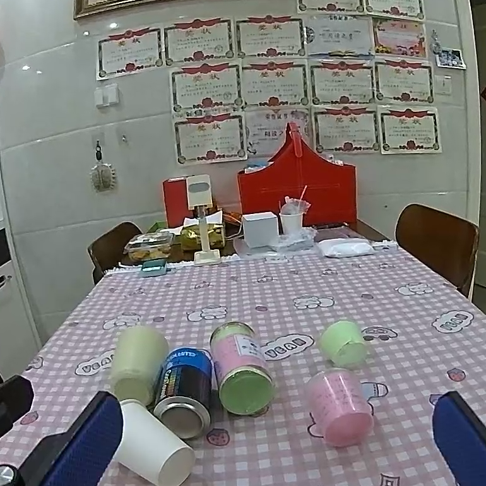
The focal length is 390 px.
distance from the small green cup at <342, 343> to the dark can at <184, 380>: 0.215 meters
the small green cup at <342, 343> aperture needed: 0.058 meters
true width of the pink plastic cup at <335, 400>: 0.059 meters
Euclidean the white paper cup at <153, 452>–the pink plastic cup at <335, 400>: 0.192 meters
